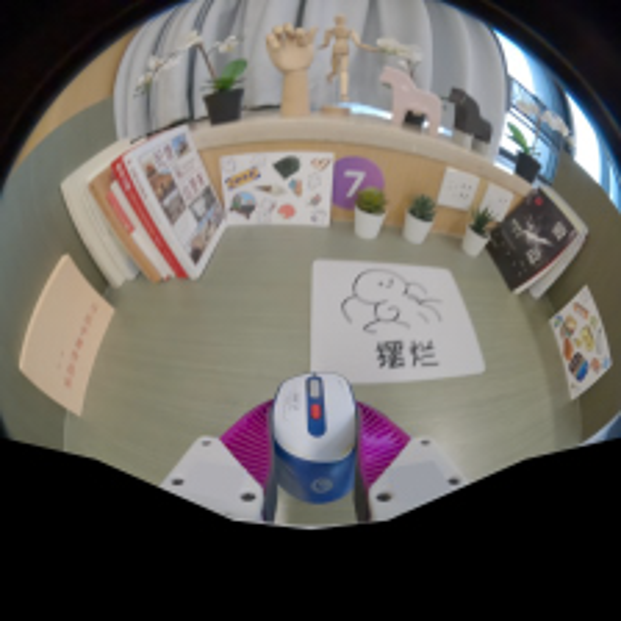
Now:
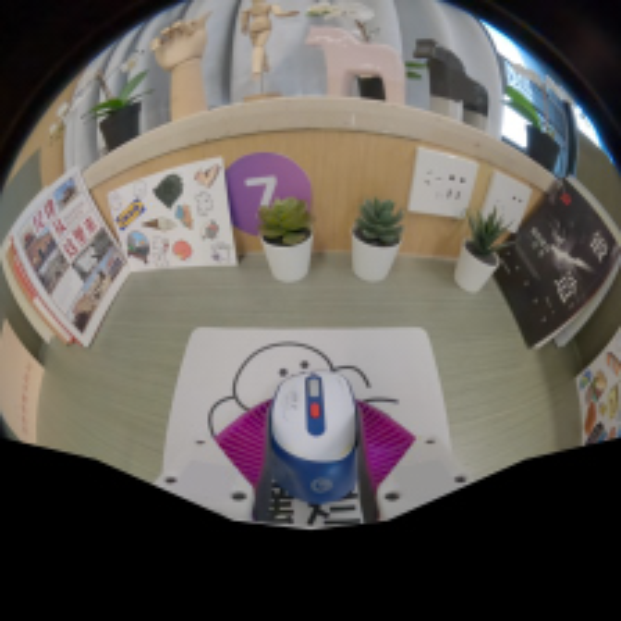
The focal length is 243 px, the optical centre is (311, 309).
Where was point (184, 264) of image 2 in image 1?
[285, 222]
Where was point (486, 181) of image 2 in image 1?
[483, 189]
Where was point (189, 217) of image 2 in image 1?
[300, 188]
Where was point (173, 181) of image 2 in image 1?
[292, 161]
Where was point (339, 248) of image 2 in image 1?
[394, 222]
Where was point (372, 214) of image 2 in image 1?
[420, 203]
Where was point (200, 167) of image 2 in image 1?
[317, 156]
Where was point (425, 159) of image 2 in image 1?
[450, 174]
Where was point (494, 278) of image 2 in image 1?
[487, 249]
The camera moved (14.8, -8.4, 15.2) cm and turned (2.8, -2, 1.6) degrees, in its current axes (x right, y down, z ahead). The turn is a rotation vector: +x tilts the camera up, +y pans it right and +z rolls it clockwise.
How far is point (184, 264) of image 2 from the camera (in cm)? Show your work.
Match in image 1: (285, 222)
Lens distortion: too large to triangulate
Estimated depth ≈ 32.4 cm
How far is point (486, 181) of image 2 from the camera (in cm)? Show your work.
Match in image 1: (483, 189)
Lens distortion: too large to triangulate
Estimated depth ≈ 22.0 cm
